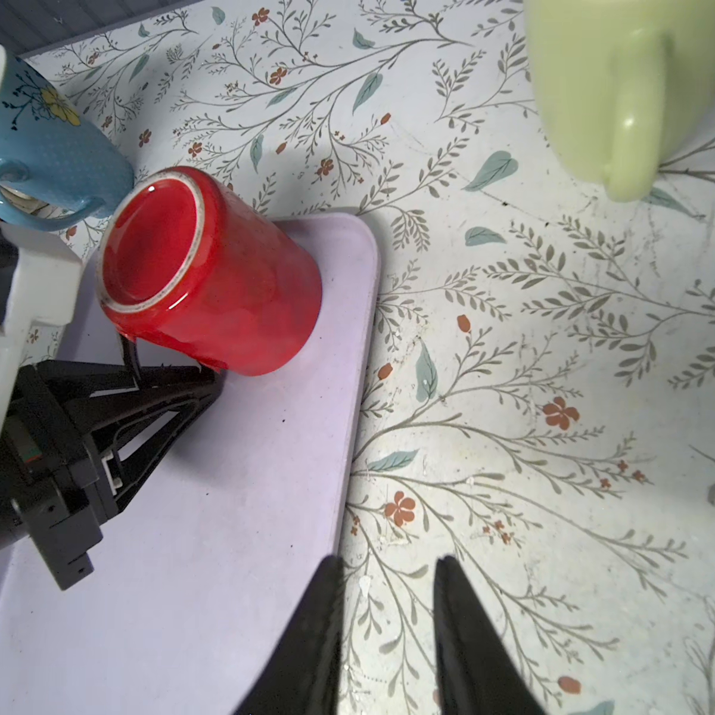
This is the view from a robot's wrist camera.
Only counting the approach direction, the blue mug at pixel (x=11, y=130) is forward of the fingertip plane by 24.4 cm.
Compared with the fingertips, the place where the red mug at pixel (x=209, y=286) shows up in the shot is higher.
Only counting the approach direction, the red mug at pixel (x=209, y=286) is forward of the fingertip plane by 11.3 cm.
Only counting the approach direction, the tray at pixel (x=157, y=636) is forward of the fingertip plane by 7.8 cm.
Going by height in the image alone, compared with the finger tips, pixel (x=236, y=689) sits lower.
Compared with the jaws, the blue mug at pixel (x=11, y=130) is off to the left.
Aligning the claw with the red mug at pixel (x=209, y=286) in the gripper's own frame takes 7.9 cm left and 2.9 cm up.
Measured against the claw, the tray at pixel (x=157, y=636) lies left.
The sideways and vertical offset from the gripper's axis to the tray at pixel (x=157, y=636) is 13.3 cm left and 15.8 cm down.
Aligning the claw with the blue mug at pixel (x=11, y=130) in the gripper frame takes 25.1 cm left and 9.0 cm up.
